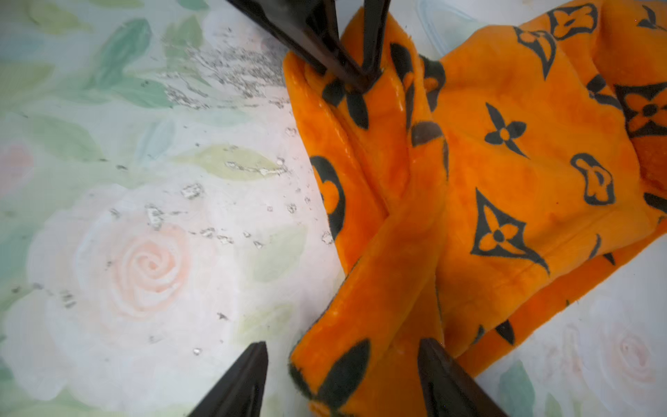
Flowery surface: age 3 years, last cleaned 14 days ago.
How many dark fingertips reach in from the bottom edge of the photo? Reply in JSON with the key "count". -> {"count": 2}
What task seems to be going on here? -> Water drops on a flowery surface seem to be getting wiped up with an orange cloth.
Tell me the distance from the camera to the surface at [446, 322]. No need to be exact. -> 14 cm
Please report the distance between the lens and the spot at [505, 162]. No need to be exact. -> 19 cm
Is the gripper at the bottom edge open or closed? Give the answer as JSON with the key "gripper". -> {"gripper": "open"}
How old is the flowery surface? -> The flowery surface is 3 years old.
